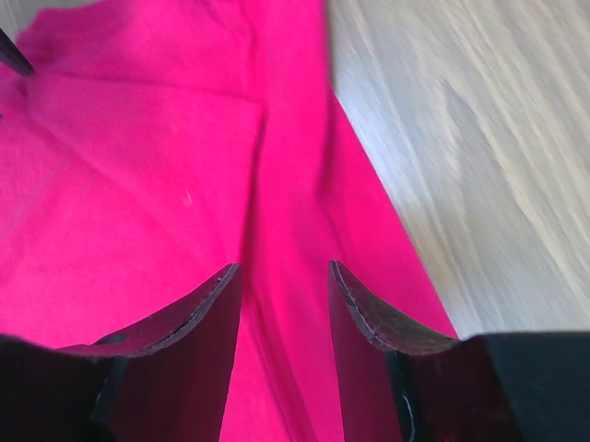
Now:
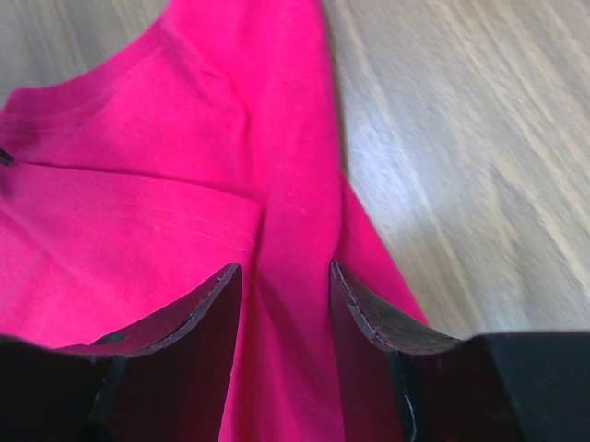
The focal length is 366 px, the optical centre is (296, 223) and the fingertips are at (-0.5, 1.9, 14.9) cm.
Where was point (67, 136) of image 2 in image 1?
[92, 51]
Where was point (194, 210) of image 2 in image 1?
[206, 115]
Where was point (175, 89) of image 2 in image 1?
[191, 11]
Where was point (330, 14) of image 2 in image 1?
out of view
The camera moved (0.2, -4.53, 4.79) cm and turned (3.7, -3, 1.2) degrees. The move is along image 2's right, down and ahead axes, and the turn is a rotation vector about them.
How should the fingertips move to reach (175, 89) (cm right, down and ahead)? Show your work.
Match in image 1: (191, 11)
Lens distortion: small
Corrected for the turn = (191, 11) rotated by (-3.7, 3, -1.2) degrees = (211, 46)
Shift in y = 46 - 89 = -43 px
Pixels from centre = 46 - 223 = -177 px
Depth = (focal length * move down - pixels from centre * move ahead) / shift = (366 * (-4.53) - (-177) * 4.79) / (-43) = (-1657.98 - (-847.83)) / (-43) = -810.15 / (-43) = 18.8 cm
Right of the camera = (x - centre x) * depth / focal length = (175 - 296) * 18.8 / 366 = -6.2 cm
Down from the camera = (y - centre y) * depth / focal length = (89 - 223) * 18.8 / 366 = -6.9 cm
Offset = (right, down, depth) - fingertips = (-6.2, -6.9, 18.8) - (-0.5, 1.9, 14.9) = (-5.7, -8.8, 3.9) cm
Between the fingers? no
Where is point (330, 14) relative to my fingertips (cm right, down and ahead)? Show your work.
Match in image 1: out of view, so can't triangulate
Depth by eye ~ 17.1 cm
Right of the camera = (x - centre x) * depth / focal length = (330 - 296) * 17.1 / 366 = 1.6 cm
Down from the camera = (y - centre y) * depth / focal length = (14 - 223) * 17.1 / 366 = -9.8 cm
Offset = (right, down, depth) - fingertips = (1.6, -9.8, 17.1) - (-0.5, 1.9, 14.9) = (2.1, -11.7, 2.2) cm
Between the fingers? no
